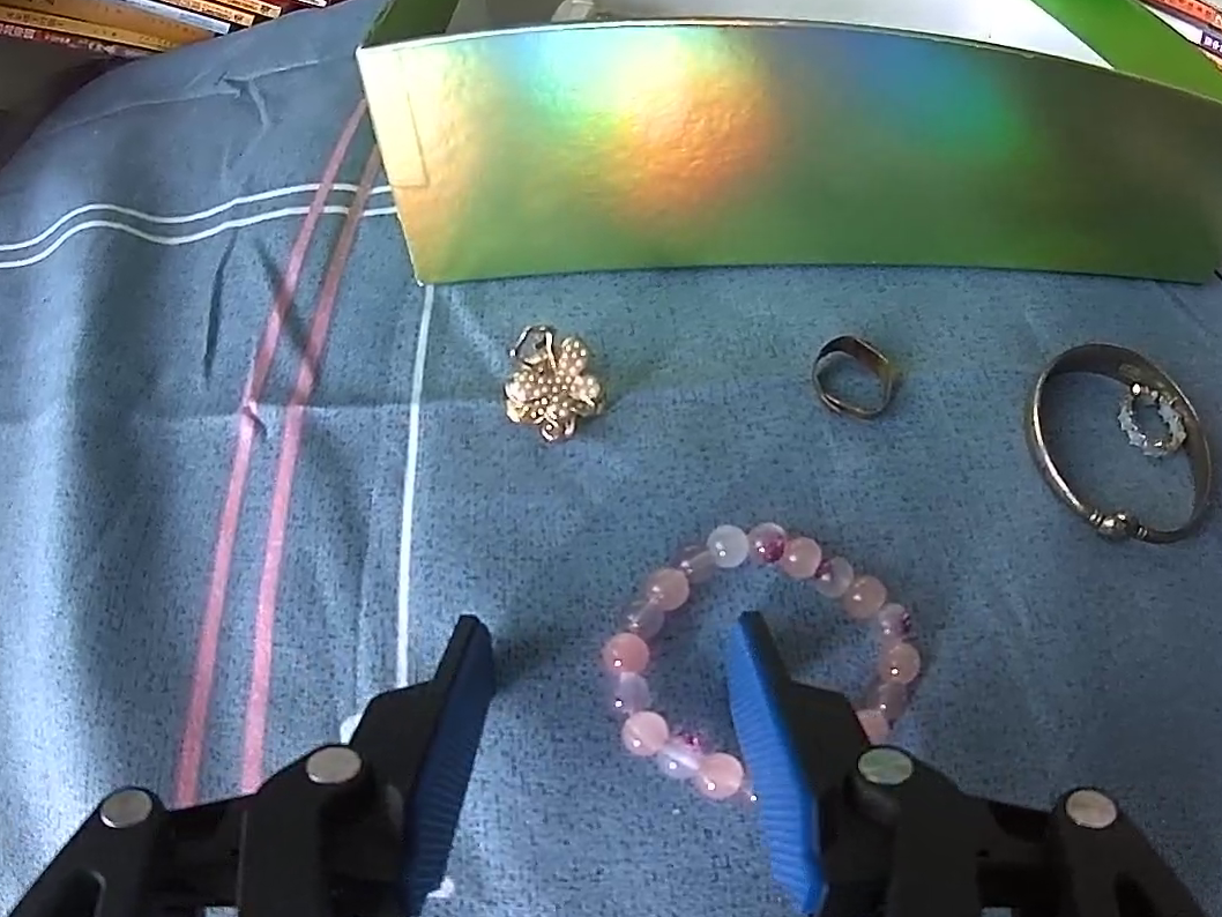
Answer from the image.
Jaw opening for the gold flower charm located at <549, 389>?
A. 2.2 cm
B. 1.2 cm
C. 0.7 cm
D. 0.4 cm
A
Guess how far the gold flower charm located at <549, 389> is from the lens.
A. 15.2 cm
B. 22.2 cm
A
